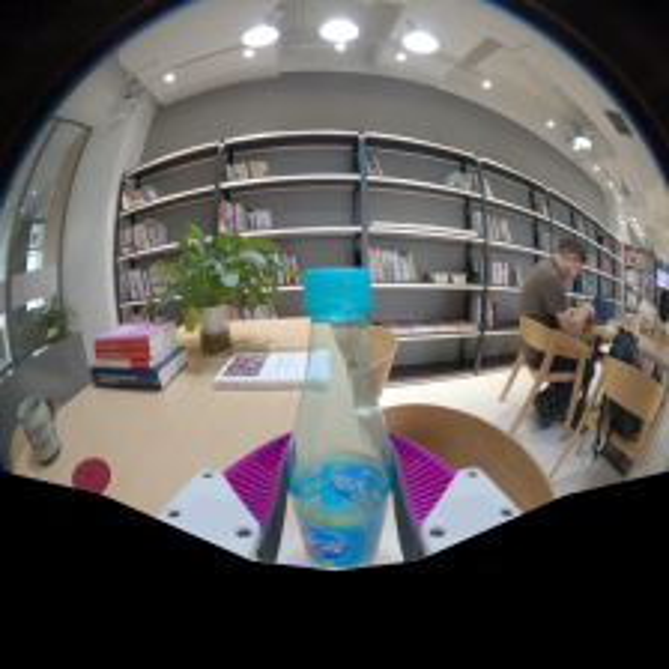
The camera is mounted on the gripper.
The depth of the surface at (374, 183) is 179.0 cm.
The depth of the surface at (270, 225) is 186.5 cm.
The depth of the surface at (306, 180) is 169.8 cm.
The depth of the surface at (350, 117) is 174.6 cm.
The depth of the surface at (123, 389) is 43.6 cm.
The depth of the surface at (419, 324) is 218.5 cm.
